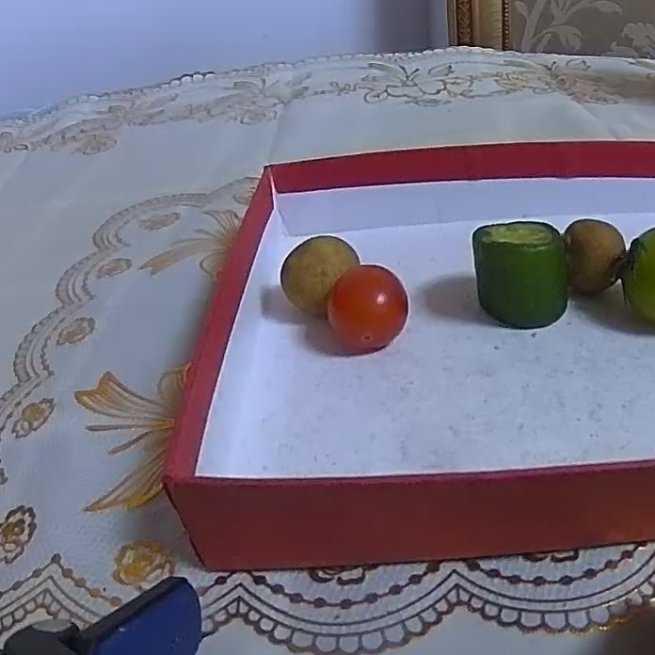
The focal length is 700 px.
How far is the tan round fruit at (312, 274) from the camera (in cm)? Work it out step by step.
Real size ≈ 2.8 cm
Endpoints: (293, 304), (337, 237)
Apparent size = √((337 − 293)² + (304 − 237)²) = 80 px
Depth = focal length × real size ÷ apparent size = 700 × 2.8 ÷ 80 = 24.5 cm
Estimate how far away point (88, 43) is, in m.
0.74
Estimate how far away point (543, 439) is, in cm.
19.5
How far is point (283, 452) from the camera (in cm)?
19.5
